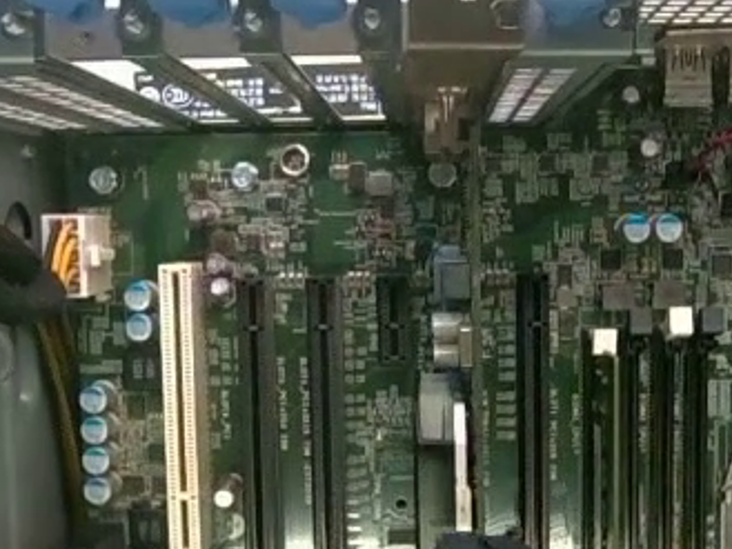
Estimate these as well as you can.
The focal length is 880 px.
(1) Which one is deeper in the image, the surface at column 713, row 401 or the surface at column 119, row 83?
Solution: surface at column 713, row 401
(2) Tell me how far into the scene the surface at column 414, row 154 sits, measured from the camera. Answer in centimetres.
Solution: 25.9
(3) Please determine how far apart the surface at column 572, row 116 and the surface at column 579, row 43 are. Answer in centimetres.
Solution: 11.0
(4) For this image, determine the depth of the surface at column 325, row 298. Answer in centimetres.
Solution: 25.8
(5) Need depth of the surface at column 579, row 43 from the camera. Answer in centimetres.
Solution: 14.7
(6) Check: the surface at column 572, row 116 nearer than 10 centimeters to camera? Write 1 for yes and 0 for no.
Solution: 0
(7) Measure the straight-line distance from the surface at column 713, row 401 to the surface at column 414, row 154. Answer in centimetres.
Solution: 11.6
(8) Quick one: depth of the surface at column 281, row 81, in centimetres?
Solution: 18.4
